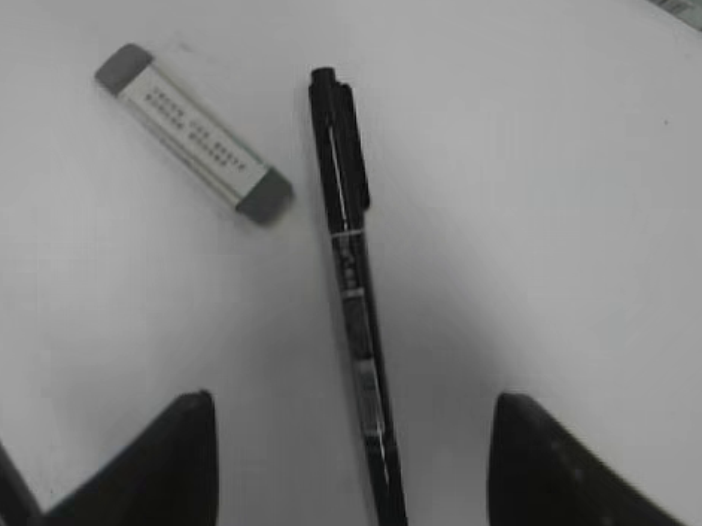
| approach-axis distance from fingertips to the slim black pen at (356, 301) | 9.2 cm |
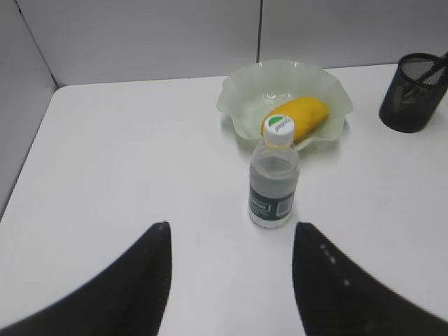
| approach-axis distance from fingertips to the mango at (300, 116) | 42.0 cm |
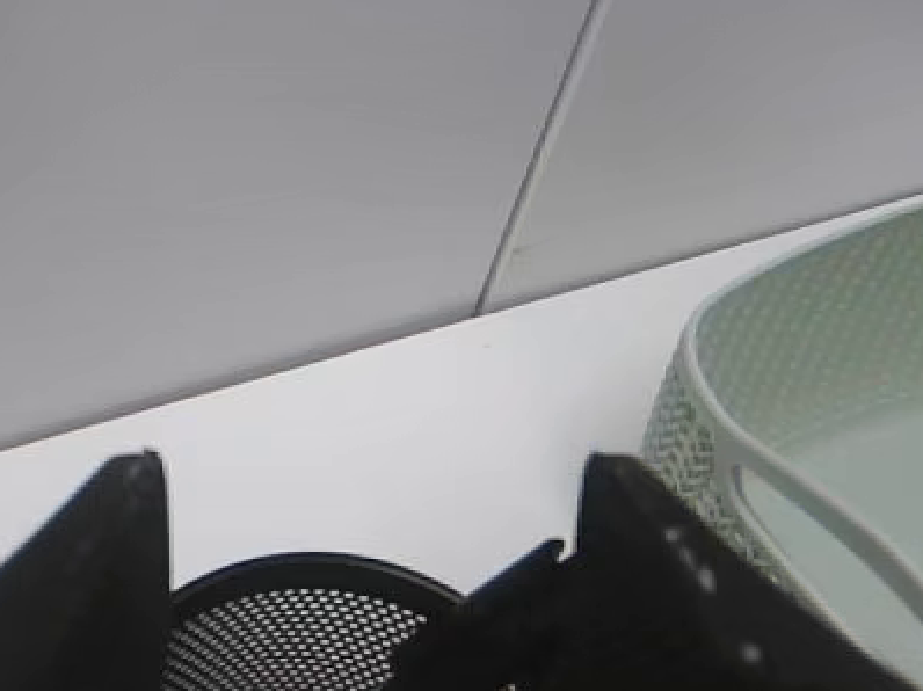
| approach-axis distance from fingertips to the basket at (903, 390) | 25.4 cm |
